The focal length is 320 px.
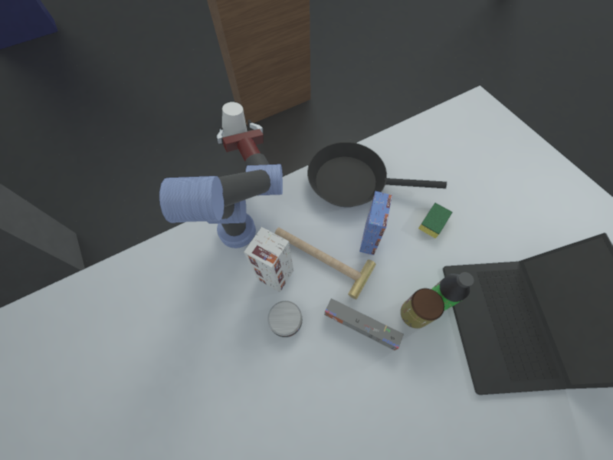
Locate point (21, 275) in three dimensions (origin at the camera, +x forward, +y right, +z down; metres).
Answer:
(1.381, -1.231, 0.197)

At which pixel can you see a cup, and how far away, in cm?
[233,119], 90.2 cm

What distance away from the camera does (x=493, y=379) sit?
0.733m

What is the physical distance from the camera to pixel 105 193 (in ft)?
5.885

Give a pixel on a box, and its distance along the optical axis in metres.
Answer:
(364, 324), 0.763 metres

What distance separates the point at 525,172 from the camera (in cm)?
100.2

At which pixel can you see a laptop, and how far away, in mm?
(540, 320), 789 mm

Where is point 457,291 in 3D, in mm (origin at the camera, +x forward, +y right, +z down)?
(689, 327, 133)

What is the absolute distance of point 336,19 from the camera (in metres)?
2.482

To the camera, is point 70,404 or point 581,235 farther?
point 581,235

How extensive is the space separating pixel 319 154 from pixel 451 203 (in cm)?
42.7

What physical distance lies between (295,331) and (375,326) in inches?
7.52

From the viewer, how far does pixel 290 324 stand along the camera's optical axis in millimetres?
774

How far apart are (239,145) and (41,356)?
72.5cm

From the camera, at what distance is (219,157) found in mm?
1893

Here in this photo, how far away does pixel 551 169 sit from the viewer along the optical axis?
100.7 cm

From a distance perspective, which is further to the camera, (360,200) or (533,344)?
(360,200)

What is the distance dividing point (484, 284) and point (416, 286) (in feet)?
0.570

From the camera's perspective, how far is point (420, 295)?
28.51 inches

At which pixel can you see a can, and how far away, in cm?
(285, 319), 78.0 cm
